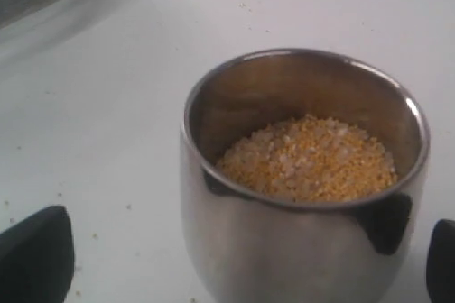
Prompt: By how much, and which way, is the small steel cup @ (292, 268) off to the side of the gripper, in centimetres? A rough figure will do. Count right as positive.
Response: 1

